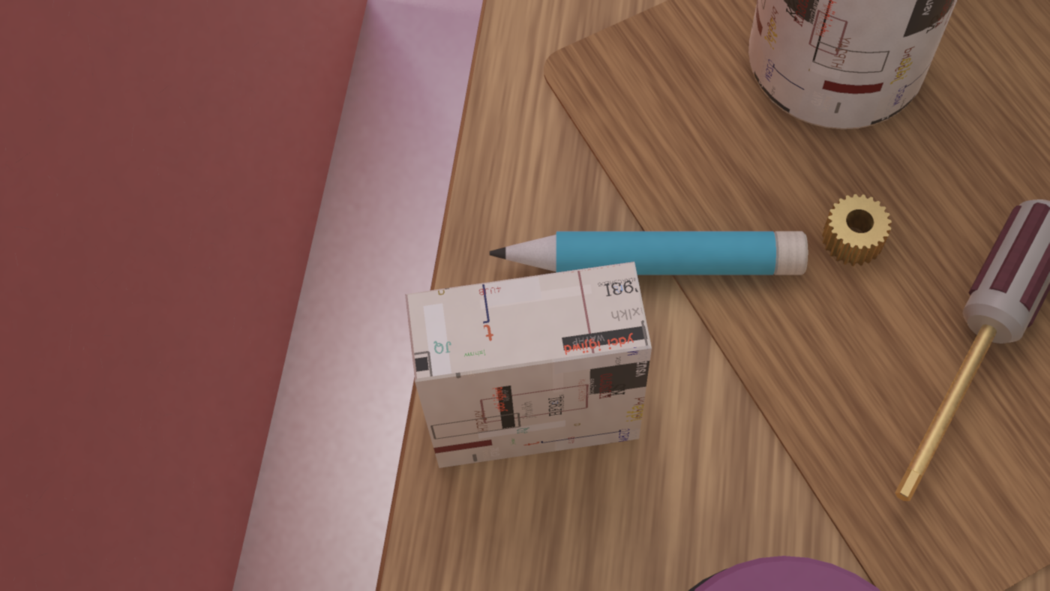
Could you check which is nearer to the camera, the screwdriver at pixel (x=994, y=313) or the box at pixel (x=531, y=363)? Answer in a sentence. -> I'd say the box.
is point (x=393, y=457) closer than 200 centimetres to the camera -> Yes.
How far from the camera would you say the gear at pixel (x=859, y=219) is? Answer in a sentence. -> That's 51.9 centimetres.
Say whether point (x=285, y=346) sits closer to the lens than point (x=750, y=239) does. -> No.
